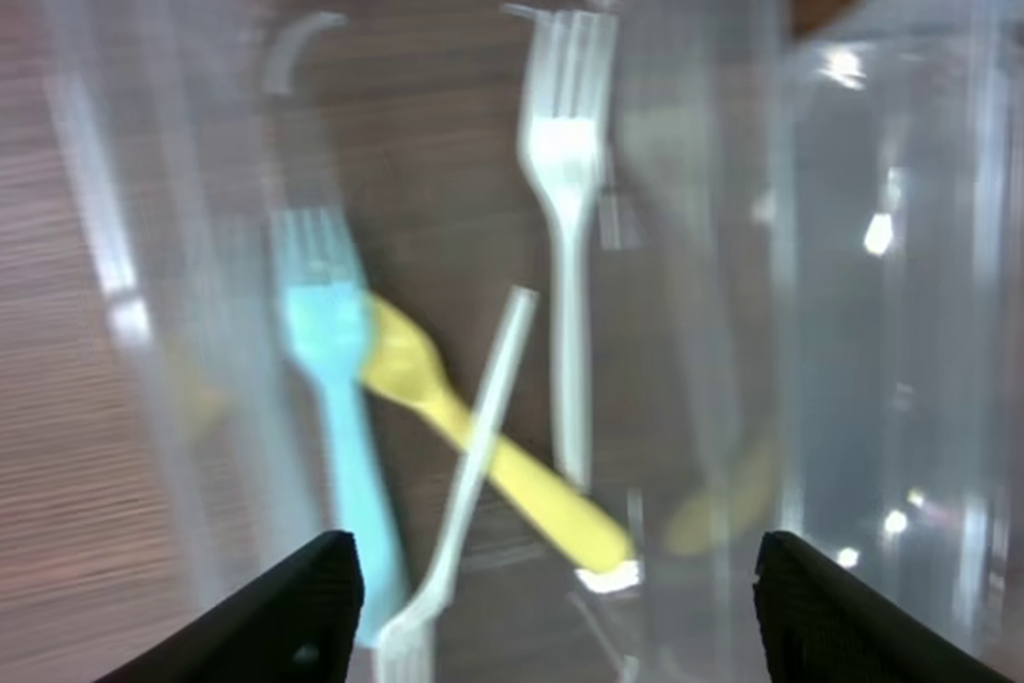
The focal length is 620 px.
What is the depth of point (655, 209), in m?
0.23
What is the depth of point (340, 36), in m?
0.19
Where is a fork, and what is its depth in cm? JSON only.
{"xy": [321, 281], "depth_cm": 19.0}
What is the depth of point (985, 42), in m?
0.24
